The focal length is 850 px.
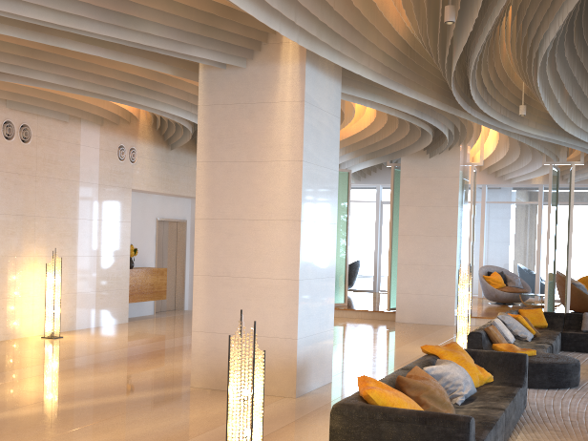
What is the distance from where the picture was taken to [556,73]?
1091 centimetres

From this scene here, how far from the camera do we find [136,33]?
318 inches

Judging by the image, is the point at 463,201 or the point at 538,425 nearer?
the point at 538,425

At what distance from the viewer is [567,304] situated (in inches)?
684

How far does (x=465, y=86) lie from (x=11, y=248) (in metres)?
7.19

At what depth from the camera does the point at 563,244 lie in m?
24.5

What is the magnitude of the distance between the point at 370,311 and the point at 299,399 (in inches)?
397

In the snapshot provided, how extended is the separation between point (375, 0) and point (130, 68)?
3969mm

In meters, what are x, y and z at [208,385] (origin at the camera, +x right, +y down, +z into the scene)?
(-0.94, 1.81, 9.22)

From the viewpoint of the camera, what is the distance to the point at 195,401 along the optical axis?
848 centimetres

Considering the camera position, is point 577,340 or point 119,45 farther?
point 577,340

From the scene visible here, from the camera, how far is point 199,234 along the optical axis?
9316mm

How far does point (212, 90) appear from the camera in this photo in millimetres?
9326

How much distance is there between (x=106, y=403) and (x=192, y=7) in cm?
395

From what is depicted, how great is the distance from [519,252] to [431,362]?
1787 centimetres

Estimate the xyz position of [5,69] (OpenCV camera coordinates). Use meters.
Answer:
(-3.32, -1.74, 9.67)

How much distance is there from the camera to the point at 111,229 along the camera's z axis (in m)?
15.6

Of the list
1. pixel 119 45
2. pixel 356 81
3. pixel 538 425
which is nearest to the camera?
pixel 538 425

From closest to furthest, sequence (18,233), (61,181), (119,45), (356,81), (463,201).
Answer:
(119,45)
(356,81)
(18,233)
(61,181)
(463,201)

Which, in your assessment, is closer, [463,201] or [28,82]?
[28,82]

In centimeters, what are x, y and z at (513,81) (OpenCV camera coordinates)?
(297, -188, 1179)

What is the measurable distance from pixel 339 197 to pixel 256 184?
35.3ft

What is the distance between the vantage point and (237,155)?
9.19 meters
